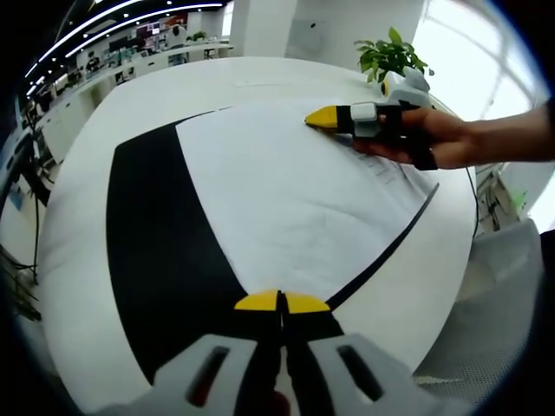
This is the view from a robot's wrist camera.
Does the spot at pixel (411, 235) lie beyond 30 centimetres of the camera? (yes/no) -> No
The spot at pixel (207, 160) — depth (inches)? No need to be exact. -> Approx. 7 inches
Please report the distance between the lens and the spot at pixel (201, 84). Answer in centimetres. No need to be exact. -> Approx. 37 centimetres
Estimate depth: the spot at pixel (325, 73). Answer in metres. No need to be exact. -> Approx. 0.67 metres
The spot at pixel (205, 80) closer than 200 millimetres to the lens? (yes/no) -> No
